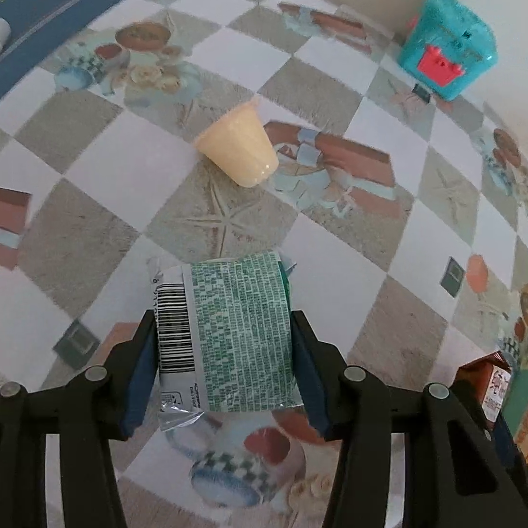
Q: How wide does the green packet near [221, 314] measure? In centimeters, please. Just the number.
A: 4.8
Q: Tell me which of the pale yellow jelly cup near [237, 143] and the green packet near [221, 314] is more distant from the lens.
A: pale yellow jelly cup
